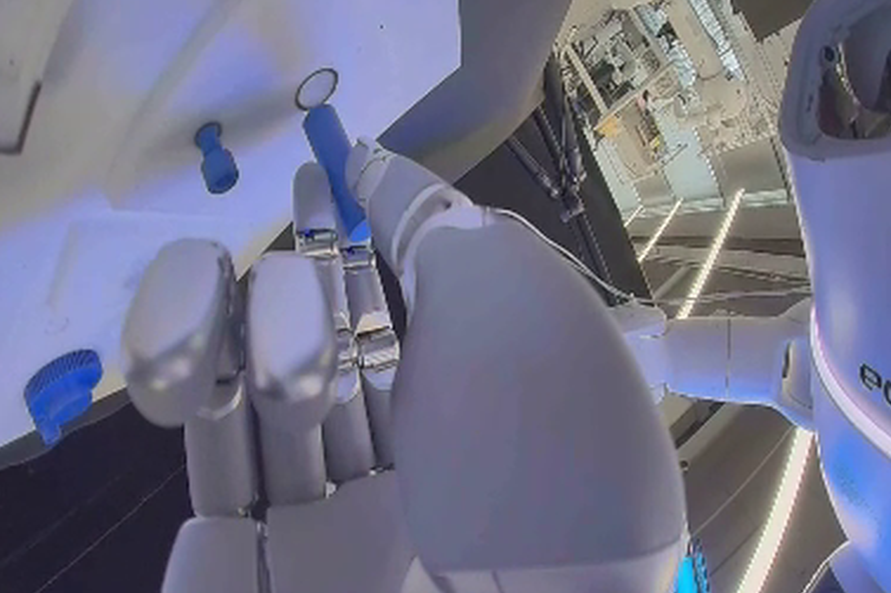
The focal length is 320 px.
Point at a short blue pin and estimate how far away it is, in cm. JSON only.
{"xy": [216, 159], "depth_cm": 9.9}
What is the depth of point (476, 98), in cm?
31.2
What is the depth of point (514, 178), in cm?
65.4
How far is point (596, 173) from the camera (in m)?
1.30
